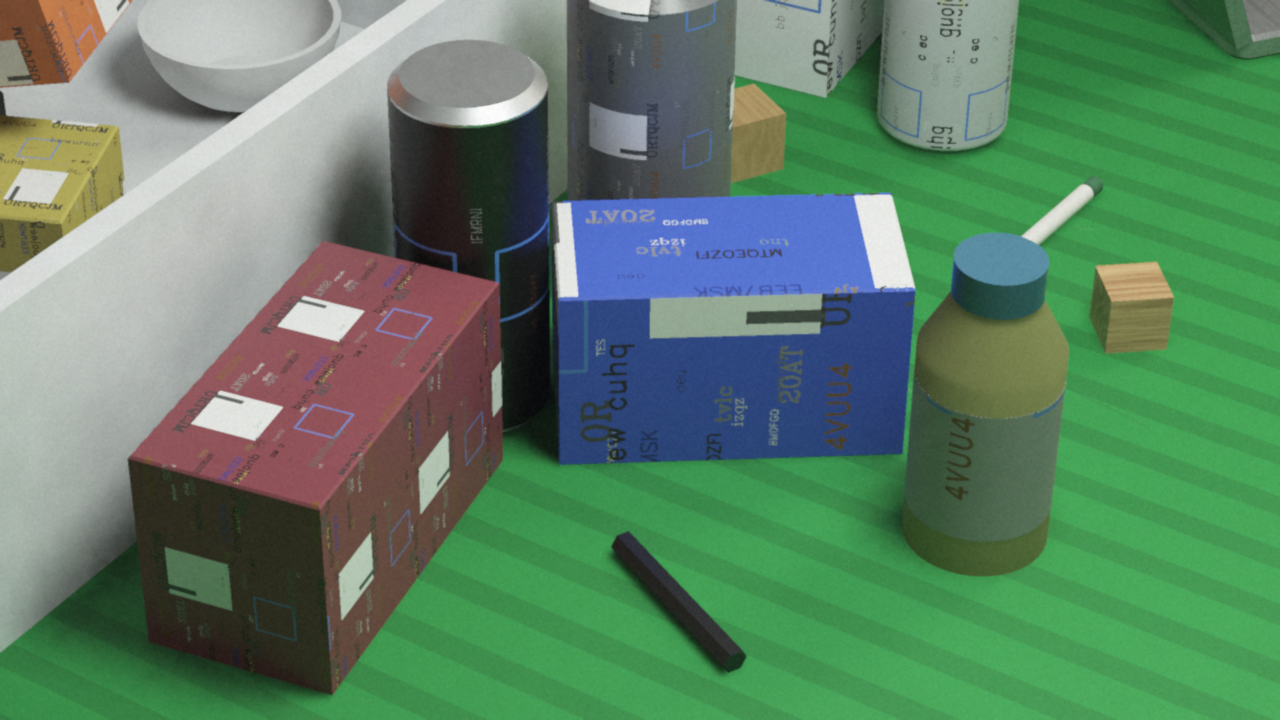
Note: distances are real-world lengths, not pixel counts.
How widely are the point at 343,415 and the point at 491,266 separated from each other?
0.10m

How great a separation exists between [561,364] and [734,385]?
60 millimetres

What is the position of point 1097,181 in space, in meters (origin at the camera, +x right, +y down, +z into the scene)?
(0.180, -0.070, 1.151)

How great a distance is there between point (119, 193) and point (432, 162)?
5.83 inches

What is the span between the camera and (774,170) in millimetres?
1167

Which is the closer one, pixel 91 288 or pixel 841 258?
pixel 91 288

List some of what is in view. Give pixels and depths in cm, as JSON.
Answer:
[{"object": "bowl", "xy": [236, 42], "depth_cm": 122.5}, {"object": "bottle", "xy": [986, 413], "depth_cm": 92.5}]

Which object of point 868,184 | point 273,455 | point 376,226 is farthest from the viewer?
point 868,184

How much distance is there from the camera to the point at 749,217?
3.314 ft

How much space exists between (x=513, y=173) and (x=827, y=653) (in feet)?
0.61

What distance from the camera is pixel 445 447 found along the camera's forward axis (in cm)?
95.5

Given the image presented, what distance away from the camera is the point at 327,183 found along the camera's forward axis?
3.293ft

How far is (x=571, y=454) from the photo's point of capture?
1007mm

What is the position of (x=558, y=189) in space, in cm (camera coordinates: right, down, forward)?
(-3.2, -6.7, 114.8)

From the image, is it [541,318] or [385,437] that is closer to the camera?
[385,437]

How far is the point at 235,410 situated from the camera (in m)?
0.91

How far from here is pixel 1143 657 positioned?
3.057 ft

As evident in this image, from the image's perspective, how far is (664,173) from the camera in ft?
3.40
